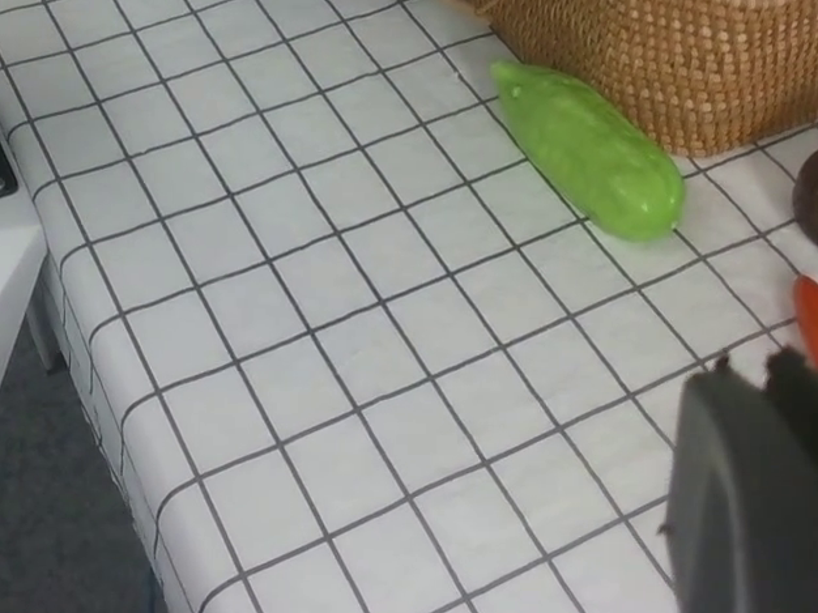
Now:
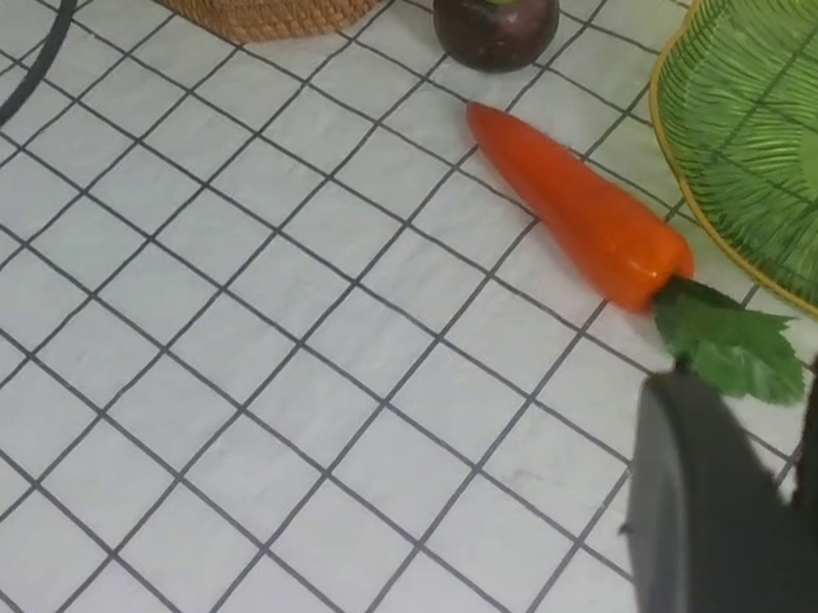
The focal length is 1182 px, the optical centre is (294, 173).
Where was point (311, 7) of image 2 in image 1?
[677, 125]
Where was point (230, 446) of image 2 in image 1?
[464, 491]
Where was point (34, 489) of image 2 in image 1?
[277, 448]
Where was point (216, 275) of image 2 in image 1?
[500, 331]
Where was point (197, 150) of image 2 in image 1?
[519, 213]
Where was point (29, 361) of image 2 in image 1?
[308, 335]
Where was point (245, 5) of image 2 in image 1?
[615, 100]
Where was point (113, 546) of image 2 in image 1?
[329, 530]
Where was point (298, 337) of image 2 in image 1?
[559, 422]
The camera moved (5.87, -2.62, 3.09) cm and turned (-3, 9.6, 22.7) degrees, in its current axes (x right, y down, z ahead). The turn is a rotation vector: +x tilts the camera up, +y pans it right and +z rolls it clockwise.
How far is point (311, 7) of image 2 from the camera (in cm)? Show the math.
Match in image 1: (677, 125)
Lens distortion: small
Without the rotation = (677, 125) rotated by (3, -9.6, -22.7) degrees = (416, -35)
Parallax in x = 416 - 311 = 105 px
Pixels from centre = 416 - 294 = 122 px
Depth = (focal length * move right - pixels from centre * move ahead) / parallax = (1182 * 5.87 - 122 * 3.09) / 105 = (6938.34 - 376.98) / 105 = 6561.36 / 105 = 62.5 cm
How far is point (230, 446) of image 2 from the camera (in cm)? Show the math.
Match in image 1: (464, 491)
Lens distortion: small
Without the rotation = (464, 491) rotated by (3, -9.6, -22.7) degrees = (363, 373)
Parallax in x = 363 - 230 = 133 px
Pixels from centre = 363 - 294 = 69 px
Depth = (focal length * move right - pixels from centre * move ahead) / parallax = (1182 * 5.87 - 69 * 3.09) / 133 = (6938.34 - 213.21) / 133 = 6725.13 / 133 = 50.6 cm
